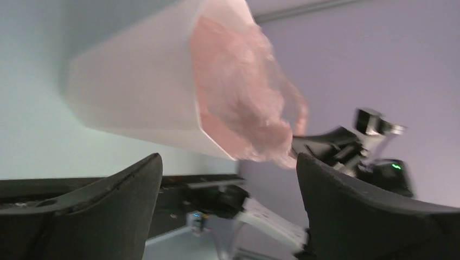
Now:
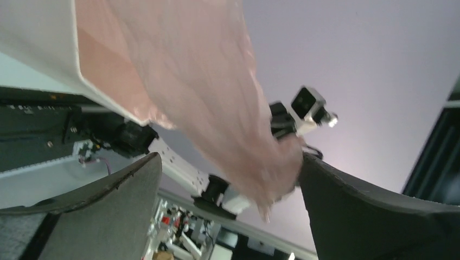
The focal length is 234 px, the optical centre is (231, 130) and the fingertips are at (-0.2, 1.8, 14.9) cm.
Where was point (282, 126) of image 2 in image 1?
[347, 142]
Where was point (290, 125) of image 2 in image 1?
[353, 140]
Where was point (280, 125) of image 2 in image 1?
[344, 141]
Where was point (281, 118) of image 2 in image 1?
[344, 137]
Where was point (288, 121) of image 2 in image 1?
[350, 137]
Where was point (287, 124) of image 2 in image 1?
[350, 140]
